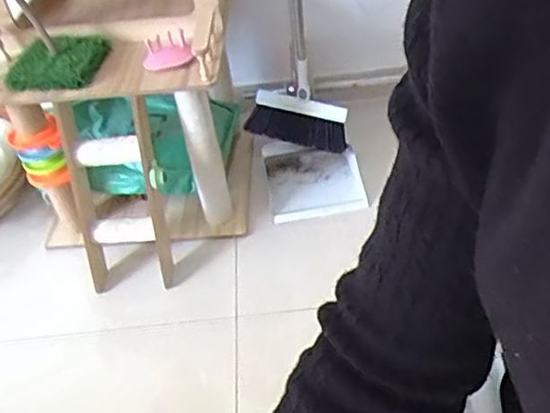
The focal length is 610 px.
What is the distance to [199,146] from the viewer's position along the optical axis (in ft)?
4.192

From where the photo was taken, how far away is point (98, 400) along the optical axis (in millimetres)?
1680

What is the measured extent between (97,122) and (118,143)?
0.366m

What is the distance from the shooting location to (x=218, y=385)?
2.018 m

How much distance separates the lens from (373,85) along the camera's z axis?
1632mm

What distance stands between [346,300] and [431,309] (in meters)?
0.054

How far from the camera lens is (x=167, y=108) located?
1.479 meters

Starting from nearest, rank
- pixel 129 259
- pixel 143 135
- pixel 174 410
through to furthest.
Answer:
pixel 143 135
pixel 129 259
pixel 174 410

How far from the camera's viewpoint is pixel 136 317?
1251 mm

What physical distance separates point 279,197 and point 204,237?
0.674 feet

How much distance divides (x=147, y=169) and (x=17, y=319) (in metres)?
0.414

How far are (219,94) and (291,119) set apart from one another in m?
0.221

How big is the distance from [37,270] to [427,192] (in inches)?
48.10

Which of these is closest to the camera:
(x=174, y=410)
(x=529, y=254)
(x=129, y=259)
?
(x=529, y=254)

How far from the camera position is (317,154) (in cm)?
157.9

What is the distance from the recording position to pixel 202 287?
4.387 feet

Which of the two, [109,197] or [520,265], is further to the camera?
[109,197]

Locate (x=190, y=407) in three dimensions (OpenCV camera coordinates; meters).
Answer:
(-0.271, 0.646, 1.960)

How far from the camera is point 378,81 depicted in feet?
5.392

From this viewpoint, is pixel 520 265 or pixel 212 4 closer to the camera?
pixel 520 265

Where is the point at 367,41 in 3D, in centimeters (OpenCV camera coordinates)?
(23.4, -41.8, 155.5)

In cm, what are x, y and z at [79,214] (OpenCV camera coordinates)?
(-45.3, 1.9, 142.7)

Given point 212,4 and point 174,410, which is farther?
point 174,410
